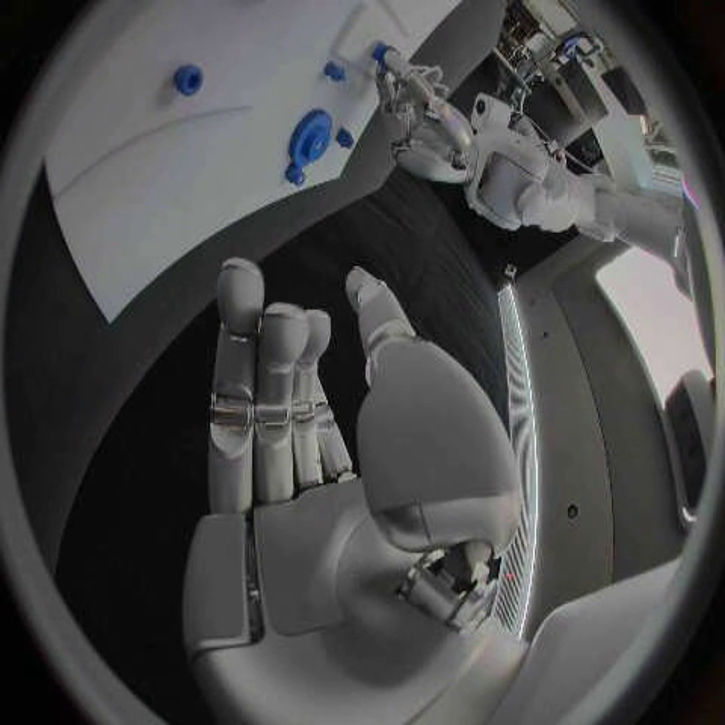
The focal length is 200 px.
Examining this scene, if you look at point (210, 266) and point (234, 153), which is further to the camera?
point (210, 266)

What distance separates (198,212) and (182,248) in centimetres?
3.1

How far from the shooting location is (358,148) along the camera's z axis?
0.302 meters

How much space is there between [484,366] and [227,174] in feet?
5.591

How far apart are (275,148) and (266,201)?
61mm

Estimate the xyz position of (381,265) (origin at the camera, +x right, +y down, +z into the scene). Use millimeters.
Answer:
(138, -418, 1046)

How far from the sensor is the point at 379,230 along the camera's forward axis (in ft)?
3.787

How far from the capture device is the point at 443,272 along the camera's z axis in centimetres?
145.1

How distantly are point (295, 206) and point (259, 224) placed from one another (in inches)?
3.14

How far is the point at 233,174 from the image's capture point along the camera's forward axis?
132mm

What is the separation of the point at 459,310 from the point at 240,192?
5.150 feet

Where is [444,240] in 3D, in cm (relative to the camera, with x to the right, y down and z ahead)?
(85.5, -93.2, 172.0)

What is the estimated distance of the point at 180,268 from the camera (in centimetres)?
15.4

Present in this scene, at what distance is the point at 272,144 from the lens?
0.143 m

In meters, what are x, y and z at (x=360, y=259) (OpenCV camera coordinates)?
(0.023, -0.412, 0.970)

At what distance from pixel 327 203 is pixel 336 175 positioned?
0.087m

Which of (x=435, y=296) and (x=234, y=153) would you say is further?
(x=435, y=296)

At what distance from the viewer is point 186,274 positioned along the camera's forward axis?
168mm

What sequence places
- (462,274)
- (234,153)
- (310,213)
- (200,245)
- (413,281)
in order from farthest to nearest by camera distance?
(462,274), (413,281), (310,213), (200,245), (234,153)

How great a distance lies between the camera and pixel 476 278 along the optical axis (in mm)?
1912

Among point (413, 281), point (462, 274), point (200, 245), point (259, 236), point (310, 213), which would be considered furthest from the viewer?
point (462, 274)

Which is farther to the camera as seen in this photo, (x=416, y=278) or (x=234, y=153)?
(x=416, y=278)

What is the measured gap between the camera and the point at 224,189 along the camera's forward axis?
5.32 inches
